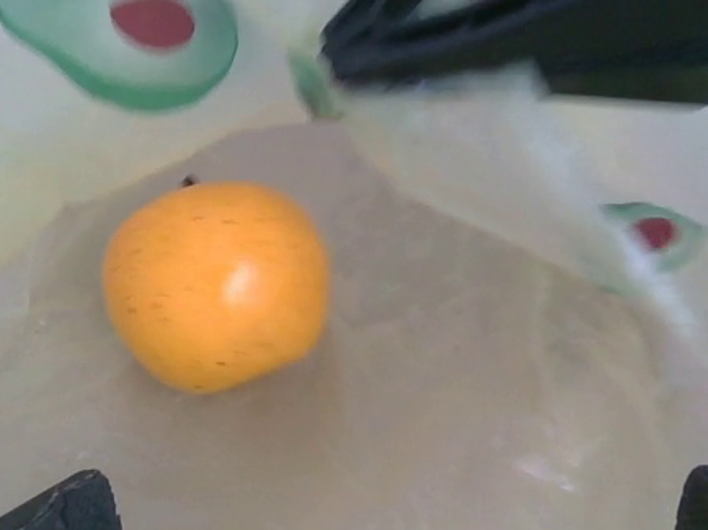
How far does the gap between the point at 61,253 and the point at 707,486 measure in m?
0.27

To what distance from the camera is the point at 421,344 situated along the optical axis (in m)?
0.28

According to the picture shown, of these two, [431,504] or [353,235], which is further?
[353,235]

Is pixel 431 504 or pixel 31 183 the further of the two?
pixel 31 183

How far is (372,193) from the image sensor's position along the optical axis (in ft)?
1.08

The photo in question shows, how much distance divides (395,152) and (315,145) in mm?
205

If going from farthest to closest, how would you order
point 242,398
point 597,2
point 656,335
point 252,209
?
1. point 656,335
2. point 242,398
3. point 252,209
4. point 597,2

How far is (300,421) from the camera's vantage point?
0.25 meters

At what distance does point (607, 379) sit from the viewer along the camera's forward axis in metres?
0.28

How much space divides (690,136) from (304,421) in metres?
0.31

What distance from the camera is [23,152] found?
1.027ft

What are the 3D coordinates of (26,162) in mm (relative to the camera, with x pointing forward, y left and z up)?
(311, 155, 49)

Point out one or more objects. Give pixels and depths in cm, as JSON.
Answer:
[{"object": "plastic bag", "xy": [526, 431], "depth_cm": 25.8}]

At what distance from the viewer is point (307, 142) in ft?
1.13

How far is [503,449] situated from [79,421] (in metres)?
0.16

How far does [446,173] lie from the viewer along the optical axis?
140 millimetres

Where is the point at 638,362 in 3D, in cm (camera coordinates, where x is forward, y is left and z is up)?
(28.4, -13.1, -4.5)

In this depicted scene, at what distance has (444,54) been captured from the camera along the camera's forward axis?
122mm
